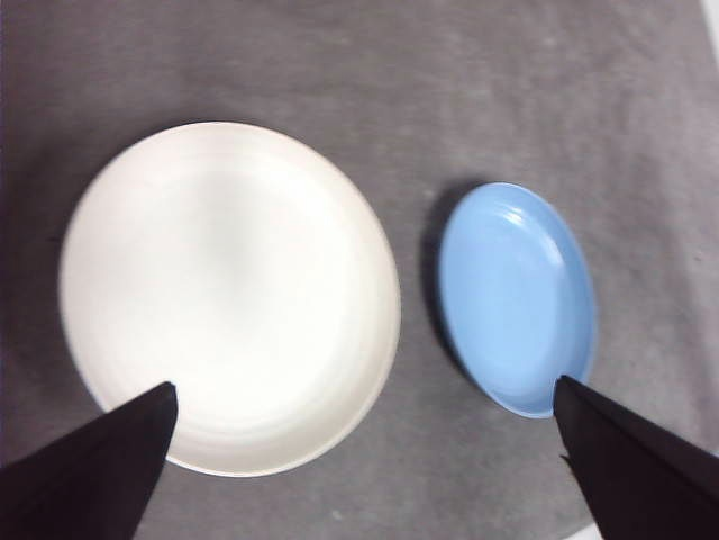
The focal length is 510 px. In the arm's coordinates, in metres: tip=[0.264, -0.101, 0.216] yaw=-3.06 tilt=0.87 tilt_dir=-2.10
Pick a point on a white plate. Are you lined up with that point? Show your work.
White plate: pixel (229, 296)
Spot straight below the gripper: (167, 423)
Gap right in the picture ≈ 0.026 m
Gap up in the picture ≈ 0.074 m
Picture right, in the arm's axes = (cos(yaw), sin(yaw)) = (cos(-3.06), sin(-3.06)) = (-0.997, -0.082)
Picture up, in the arm's axes = (-sin(yaw), cos(yaw)) = (0.082, -0.997)
Move = gap right × picture right + gap up × picture up = 0.026 × (-0.997, -0.082) + 0.074 × (0.082, -0.997) = (-0.020, -0.076) m
Goal = tip + move = (0.264, -0.101) + (-0.020, -0.076) = (0.244, -0.177) m
Distance to move = √((-0.020)² + (-0.076)²) = 0.079 m
Lined up (within 0.02 m)? 0.079 ≥ 0.02, so no
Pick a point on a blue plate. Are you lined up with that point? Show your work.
Blue plate: pixel (515, 298)
Spot straight below the gripper: (167, 423)
Gap right in the picture ≈ 0.282 m
Gap up in the picture ≈ 0.108 m
Picture right, in the arm's axes = (cos(yaw), sin(yaw)) = (cos(-3.06), sin(-3.06)) = (-0.997, -0.082)
Picture up, in the arm's axes = (-sin(yaw), cos(yaw)) = (0.082, -0.997)
Move = gap right × picture right + gap up × picture up = 0.282 × (-0.997, -0.082) + 0.108 × (0.082, -0.997) = (-0.272, -0.131) m
Goal = tip + move = (0.264, -0.101) + (-0.272, -0.131) = (-0.008, -0.232) m
Distance to move = √((-0.272)² + (-0.131)²) = 0.302 m
Lined up (within 0.02 m)? 0.302 ≥ 0.02, so no
